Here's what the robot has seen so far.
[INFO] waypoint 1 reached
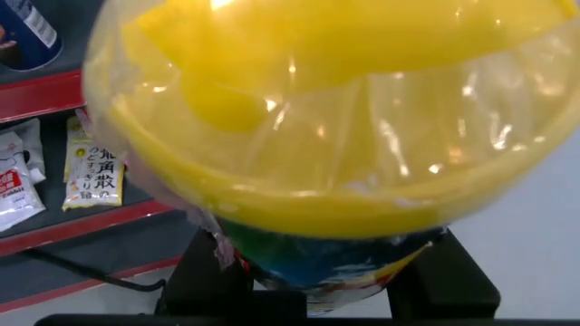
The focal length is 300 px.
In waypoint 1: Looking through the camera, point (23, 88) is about 34.4 cm away.
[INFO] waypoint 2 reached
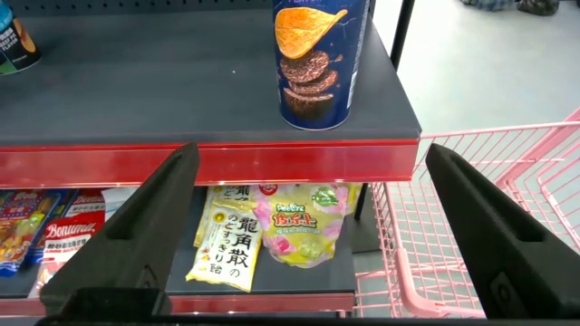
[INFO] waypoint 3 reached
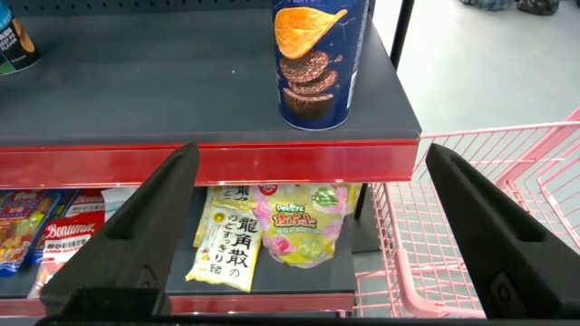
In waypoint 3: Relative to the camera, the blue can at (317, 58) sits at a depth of 21.7 cm.
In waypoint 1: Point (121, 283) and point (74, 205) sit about 53.6 cm from each other.
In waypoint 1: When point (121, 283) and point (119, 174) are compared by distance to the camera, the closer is point (119, 174).
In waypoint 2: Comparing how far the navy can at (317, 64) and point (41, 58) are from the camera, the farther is point (41, 58).
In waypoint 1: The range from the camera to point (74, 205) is 70.4 cm.
